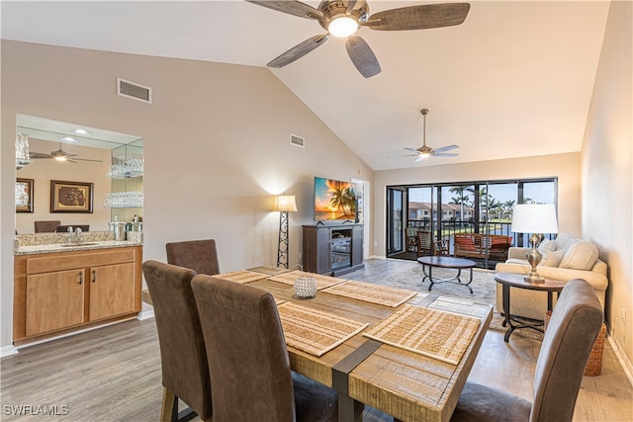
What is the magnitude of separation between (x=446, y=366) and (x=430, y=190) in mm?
6963

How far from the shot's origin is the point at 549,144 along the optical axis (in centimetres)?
559

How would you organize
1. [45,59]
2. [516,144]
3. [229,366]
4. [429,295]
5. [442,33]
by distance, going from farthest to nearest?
1. [516,144]
2. [442,33]
3. [45,59]
4. [429,295]
5. [229,366]

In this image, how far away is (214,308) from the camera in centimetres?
113

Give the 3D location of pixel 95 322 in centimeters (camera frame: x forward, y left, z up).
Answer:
(312, 236, -119)

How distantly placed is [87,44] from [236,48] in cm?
161

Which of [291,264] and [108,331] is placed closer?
[108,331]

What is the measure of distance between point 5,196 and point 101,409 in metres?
2.08

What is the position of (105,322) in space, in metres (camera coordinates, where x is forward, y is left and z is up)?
(3.21, 2.32, -1.23)

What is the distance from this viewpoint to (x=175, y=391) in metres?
1.52

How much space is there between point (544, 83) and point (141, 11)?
4.99 m

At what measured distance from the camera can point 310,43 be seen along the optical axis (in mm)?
2322

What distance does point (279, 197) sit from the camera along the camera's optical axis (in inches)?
192

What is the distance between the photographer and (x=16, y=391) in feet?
6.81

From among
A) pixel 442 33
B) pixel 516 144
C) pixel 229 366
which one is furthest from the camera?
pixel 516 144

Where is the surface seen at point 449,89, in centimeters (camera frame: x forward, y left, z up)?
(450, -205, 187)

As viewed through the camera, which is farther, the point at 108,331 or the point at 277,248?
the point at 277,248

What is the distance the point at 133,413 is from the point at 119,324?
1732 mm

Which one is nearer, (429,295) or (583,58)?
(429,295)

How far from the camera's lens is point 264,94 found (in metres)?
4.91

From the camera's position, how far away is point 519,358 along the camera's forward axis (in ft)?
8.57

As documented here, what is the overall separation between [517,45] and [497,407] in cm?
400

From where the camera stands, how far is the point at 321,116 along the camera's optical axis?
611 cm
